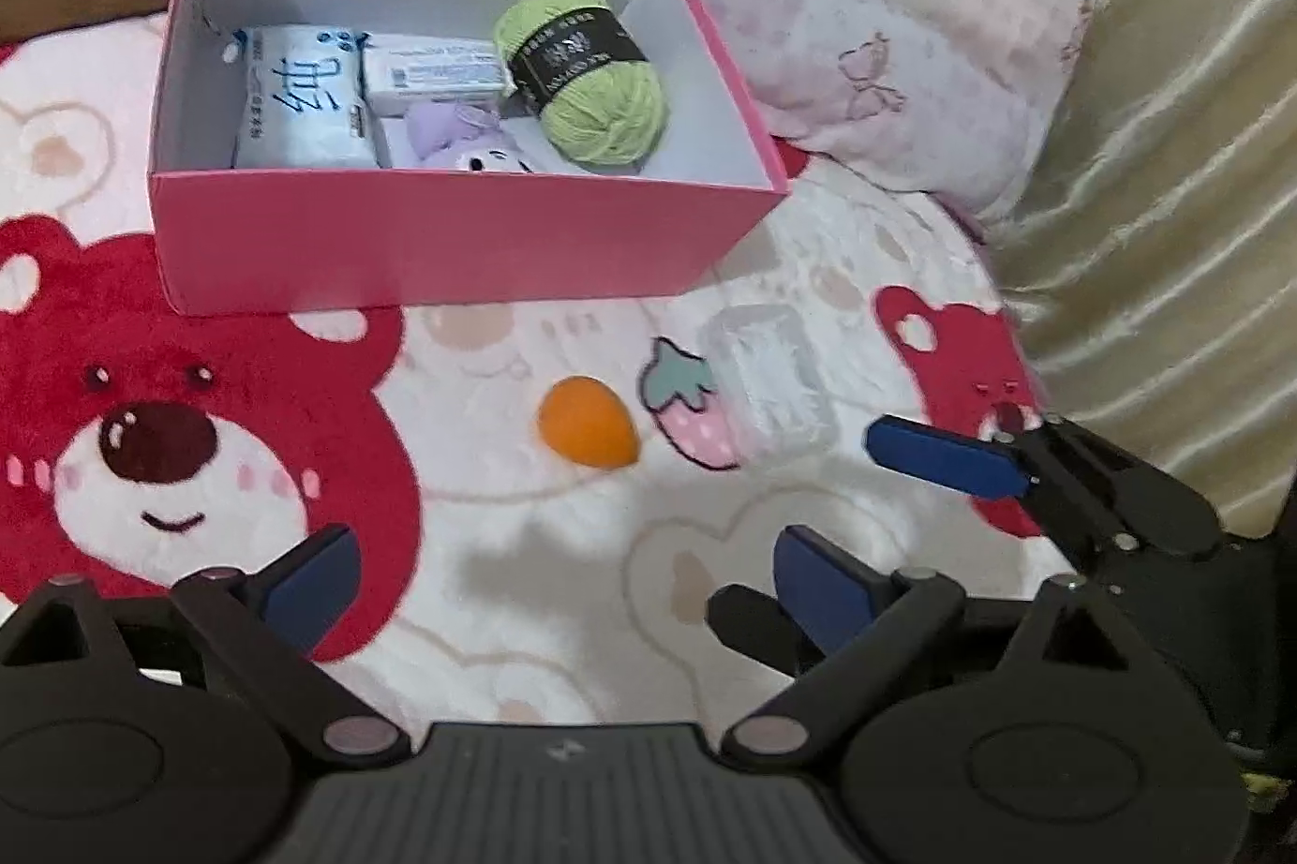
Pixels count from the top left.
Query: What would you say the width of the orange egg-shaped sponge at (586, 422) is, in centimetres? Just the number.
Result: 5.1
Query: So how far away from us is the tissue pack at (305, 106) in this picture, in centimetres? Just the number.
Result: 33.6
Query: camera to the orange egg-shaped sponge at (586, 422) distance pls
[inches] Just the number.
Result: 12.7
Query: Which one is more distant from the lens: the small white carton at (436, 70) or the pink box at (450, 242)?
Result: small white carton
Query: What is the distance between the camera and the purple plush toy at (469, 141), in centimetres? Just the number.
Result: 34.9
